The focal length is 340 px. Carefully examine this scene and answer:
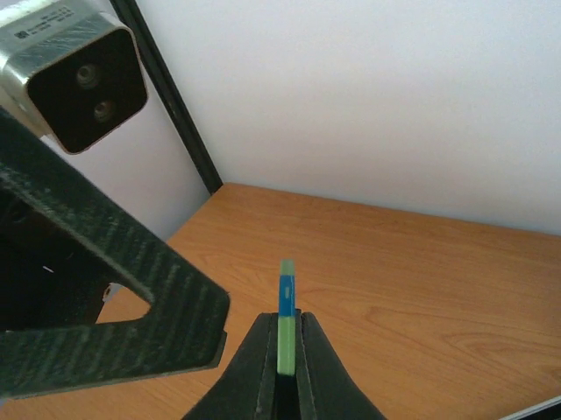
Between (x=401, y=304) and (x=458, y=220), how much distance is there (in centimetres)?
17.2

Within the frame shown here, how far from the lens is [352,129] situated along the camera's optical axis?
1.716ft

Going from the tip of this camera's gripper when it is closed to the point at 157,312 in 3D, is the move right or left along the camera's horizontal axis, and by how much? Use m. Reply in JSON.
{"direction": "left", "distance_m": 0.025}

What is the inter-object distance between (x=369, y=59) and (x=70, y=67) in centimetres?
39.8

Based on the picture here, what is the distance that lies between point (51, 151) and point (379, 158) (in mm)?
511

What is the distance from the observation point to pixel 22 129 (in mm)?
67

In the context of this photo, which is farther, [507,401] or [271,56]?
[271,56]

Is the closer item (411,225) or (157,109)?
(411,225)

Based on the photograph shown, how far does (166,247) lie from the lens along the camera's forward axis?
7.1 cm

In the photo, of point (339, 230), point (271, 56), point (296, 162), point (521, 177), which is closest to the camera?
point (521, 177)

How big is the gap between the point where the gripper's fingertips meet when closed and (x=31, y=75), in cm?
11.1

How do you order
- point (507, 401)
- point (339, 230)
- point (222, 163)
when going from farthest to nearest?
point (222, 163)
point (339, 230)
point (507, 401)

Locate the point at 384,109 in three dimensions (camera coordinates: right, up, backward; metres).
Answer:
(0.143, 0.138, -0.475)

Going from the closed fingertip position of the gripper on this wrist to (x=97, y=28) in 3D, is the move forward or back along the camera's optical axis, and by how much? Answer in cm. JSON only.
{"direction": "forward", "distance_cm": 2.3}

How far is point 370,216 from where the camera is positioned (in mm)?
575

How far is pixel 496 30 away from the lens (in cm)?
34.9

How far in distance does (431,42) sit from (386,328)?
0.34 metres

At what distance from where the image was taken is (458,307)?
417 millimetres

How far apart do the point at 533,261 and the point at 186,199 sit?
0.64 meters

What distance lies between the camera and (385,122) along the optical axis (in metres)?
0.49

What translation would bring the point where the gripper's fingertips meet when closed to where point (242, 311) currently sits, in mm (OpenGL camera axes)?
(-57, -115, -403)

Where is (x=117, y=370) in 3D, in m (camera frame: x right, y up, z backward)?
(-0.029, -0.029, -0.061)

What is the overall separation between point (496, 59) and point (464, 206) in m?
0.22

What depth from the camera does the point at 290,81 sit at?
0.52 m

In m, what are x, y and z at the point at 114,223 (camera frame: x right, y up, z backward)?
(-0.033, -0.003, -0.068)

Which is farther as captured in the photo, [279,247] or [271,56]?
[279,247]

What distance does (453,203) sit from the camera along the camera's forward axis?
0.52 metres
